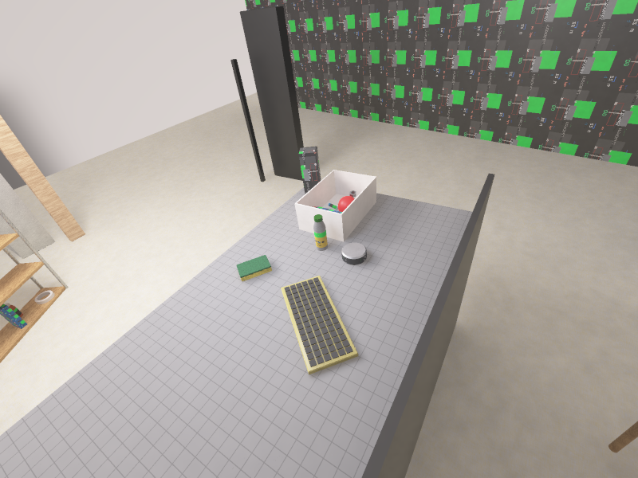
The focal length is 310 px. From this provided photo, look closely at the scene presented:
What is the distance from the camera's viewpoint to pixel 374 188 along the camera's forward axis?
126.7 cm

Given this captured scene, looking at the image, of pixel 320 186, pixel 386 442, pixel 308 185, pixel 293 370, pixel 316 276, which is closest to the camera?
pixel 386 442

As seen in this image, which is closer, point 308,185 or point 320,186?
point 320,186

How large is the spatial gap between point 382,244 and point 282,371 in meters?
0.554

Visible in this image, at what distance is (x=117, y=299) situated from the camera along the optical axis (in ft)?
6.704

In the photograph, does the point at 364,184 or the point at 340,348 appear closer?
the point at 340,348

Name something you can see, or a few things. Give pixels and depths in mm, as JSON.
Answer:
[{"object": "box", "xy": [309, 167], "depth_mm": 1339}, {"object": "keyboard", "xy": [317, 325], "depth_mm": 836}, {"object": "sponge", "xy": [254, 268], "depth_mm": 1038}, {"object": "bottle", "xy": [320, 233], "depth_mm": 1059}]

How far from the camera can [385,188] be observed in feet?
9.229

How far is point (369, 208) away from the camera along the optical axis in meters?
1.277

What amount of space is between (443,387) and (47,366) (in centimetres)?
206.6

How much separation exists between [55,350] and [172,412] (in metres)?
1.603

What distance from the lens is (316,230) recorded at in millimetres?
1057

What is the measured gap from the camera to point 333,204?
1.344 m

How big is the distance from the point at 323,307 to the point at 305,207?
0.408m

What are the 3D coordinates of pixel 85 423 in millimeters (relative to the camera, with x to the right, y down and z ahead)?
(-538, 426, 712)

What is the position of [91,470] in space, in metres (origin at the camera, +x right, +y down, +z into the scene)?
(-0.468, 0.476, 0.634)

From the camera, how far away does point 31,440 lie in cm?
69.6

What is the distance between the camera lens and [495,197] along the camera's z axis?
2.508 m
